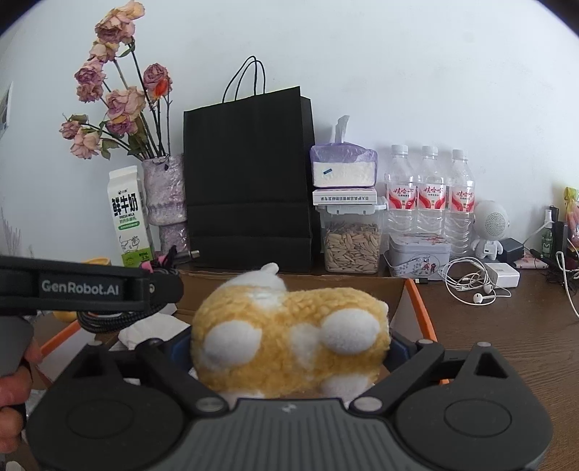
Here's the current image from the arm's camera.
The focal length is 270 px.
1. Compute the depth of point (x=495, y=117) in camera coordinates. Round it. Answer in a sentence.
Along the camera's viewing axis, point (x=495, y=117) is 15 in out.
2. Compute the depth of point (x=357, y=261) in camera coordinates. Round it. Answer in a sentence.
Point (x=357, y=261) sits 18 in from the camera.
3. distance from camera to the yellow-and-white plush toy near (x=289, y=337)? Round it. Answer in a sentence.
In camera coordinates, the yellow-and-white plush toy near (x=289, y=337) has a depth of 4 in.
